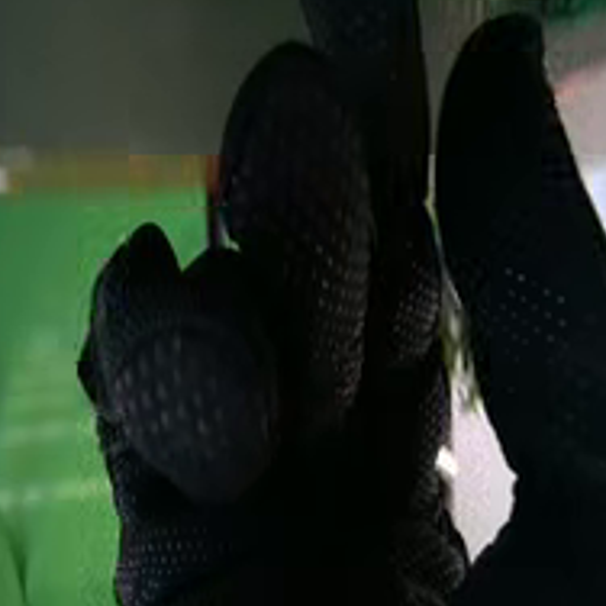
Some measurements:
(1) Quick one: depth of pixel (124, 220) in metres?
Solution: 1.225 m
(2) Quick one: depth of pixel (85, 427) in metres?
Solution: 1.196 m
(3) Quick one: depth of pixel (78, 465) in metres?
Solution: 1.192 m
